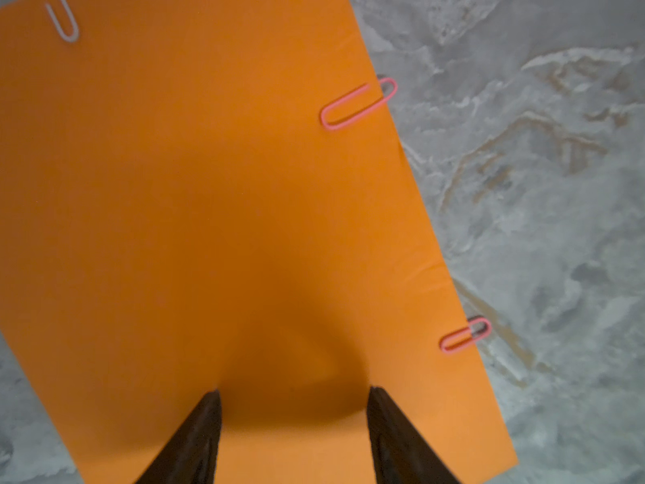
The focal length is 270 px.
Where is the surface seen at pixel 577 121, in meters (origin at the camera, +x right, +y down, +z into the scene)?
(0.091, -0.041, 0.109)

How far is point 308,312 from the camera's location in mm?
96

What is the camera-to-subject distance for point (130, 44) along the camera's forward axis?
81mm

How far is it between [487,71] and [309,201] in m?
0.08

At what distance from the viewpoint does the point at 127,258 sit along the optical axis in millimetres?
84

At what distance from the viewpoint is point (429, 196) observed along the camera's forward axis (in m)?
0.10

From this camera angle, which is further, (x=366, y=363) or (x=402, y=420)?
(x=366, y=363)

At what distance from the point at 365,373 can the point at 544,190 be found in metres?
0.09

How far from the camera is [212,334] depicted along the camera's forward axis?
9.0cm

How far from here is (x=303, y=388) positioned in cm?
9.6

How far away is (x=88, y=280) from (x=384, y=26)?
0.13 m

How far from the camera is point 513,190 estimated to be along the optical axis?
0.350 ft

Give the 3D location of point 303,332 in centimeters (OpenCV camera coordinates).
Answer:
(-0.7, 3.0, 9.5)

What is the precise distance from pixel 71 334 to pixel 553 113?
0.600 ft

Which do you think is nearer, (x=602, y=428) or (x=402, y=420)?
(x=402, y=420)

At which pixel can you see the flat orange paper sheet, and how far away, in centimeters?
(208, 210), 8.8 centimeters

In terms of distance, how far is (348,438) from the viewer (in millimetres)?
100

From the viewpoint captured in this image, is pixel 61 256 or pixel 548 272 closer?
pixel 61 256
